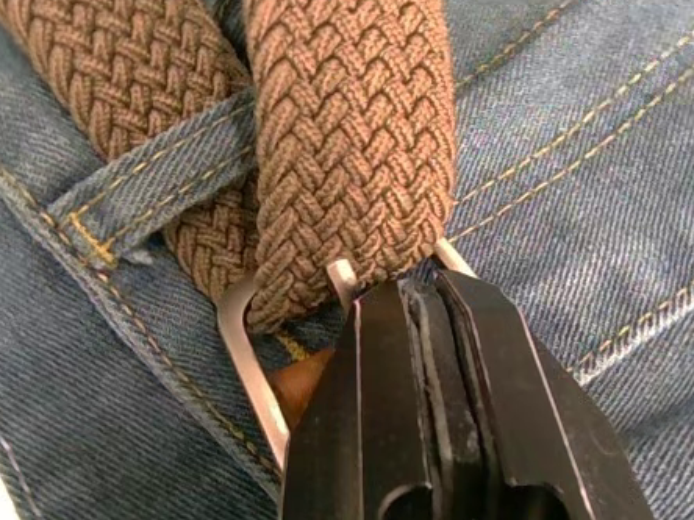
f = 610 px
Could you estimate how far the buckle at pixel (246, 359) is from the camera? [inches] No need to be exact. Somewhere near 4 inches.
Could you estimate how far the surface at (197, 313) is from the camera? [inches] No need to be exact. Somewhere near 4 inches.
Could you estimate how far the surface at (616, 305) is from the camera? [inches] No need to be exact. Somewhere near 4 inches.
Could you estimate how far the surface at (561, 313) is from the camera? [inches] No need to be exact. Somewhere near 4 inches.
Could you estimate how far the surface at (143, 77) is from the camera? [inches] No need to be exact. Somewhere near 4 inches.
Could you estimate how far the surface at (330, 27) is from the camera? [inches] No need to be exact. Somewhere near 3 inches.
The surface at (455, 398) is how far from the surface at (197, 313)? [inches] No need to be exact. Approximately 2 inches.
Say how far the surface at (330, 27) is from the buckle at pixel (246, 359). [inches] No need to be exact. approx 2 inches
